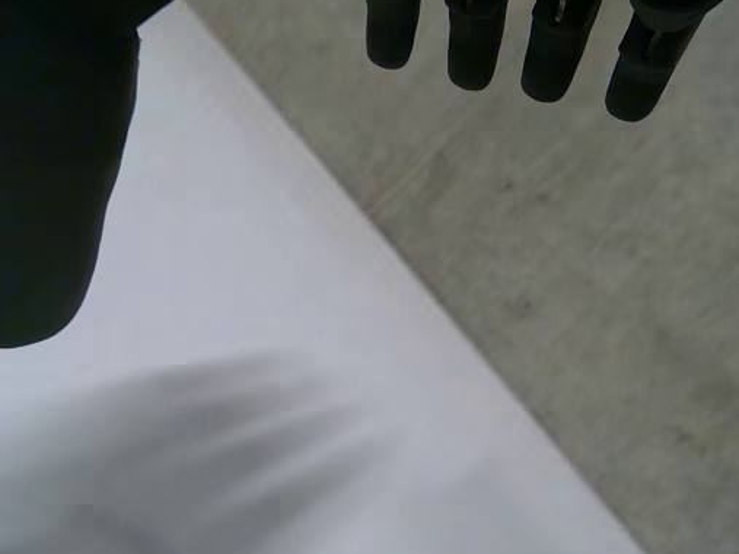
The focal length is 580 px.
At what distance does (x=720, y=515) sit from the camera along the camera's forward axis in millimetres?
550

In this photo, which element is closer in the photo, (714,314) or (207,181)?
(207,181)

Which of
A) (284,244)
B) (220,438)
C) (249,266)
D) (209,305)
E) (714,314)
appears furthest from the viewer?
(714,314)

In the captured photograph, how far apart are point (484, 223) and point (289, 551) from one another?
1.589 feet

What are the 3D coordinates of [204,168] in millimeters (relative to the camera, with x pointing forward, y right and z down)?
(453, -129, -85)

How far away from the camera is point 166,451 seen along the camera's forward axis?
227mm

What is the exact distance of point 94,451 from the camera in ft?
0.668

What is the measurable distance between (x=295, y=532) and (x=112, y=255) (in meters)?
0.163

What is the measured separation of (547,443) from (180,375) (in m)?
0.453

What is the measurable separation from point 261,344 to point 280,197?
0.767ft

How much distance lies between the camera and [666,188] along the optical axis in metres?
0.575

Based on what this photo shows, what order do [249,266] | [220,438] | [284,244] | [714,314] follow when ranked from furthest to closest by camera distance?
1. [714,314]
2. [284,244]
3. [249,266]
4. [220,438]

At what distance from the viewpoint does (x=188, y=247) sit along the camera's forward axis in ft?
1.148

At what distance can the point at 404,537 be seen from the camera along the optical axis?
298 millimetres

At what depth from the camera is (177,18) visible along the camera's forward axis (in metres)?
0.742

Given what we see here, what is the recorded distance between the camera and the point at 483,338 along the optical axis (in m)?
0.655

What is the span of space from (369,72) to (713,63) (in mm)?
375

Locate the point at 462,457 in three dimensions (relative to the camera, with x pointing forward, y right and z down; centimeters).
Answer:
(41.8, 6.8, 13.2)

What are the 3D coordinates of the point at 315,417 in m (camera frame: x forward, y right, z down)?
(0.318, -0.030, 0.078)

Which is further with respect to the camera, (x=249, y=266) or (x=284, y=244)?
(x=284, y=244)

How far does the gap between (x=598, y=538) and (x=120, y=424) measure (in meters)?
0.453

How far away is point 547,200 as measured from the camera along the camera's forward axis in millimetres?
626
